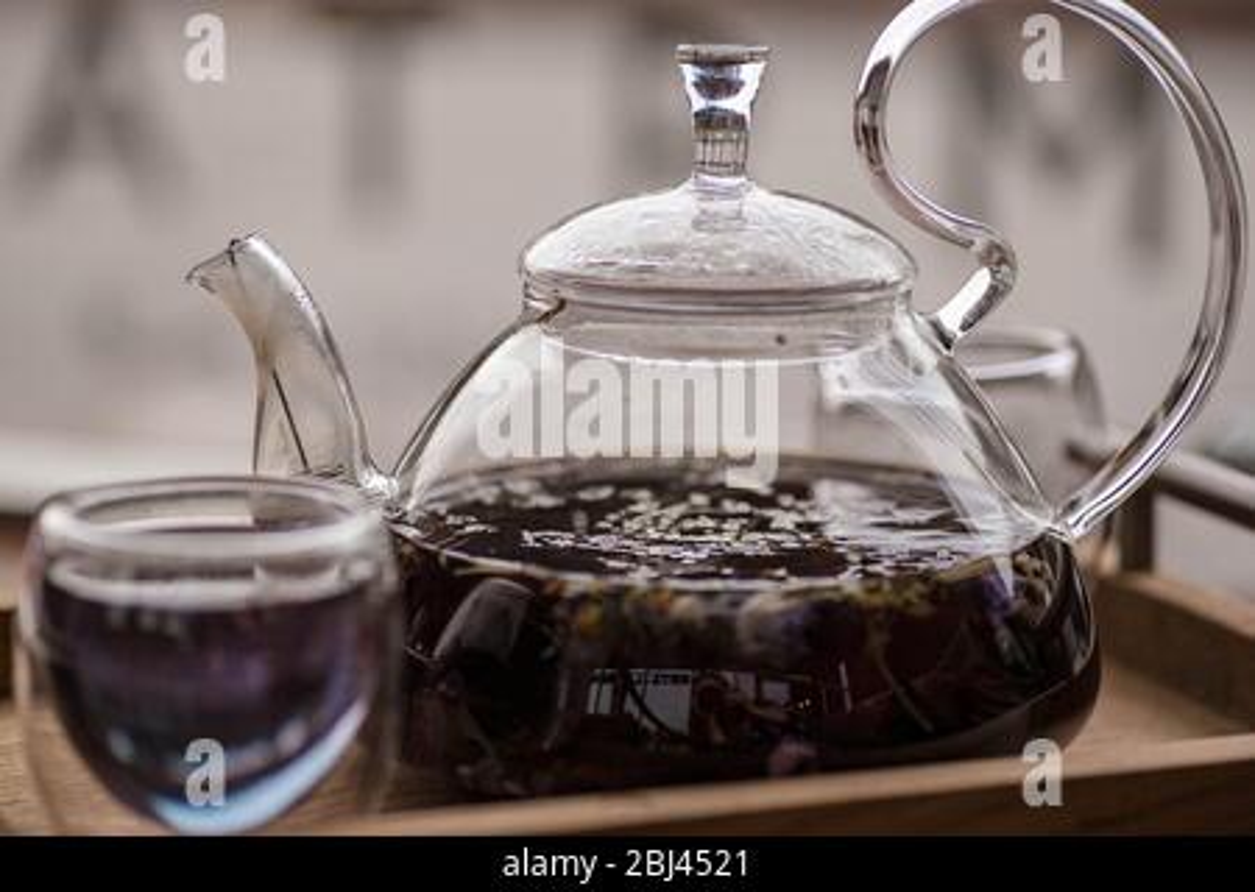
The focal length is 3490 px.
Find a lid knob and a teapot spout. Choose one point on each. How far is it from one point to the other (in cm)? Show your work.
Lid knob: at (720, 104), depth ~ 71.4 cm
Teapot spout: at (291, 369), depth ~ 72.0 cm
Offset in the image plane ~ 10.4 cm
Depth offset = 72.0 - 71.4 = 0.6 cm
Straight-line distance = sqrt(offset in the image plane**2 + depth offset**2) = sqrt(10.4**2 + 0.6**2) = 10.4 cm
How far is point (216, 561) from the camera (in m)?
0.602
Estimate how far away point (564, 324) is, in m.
0.721
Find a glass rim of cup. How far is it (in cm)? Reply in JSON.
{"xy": [207, 544], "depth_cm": 60.2}
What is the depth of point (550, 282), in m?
0.713
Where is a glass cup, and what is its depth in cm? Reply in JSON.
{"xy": [207, 656], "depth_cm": 60.3}
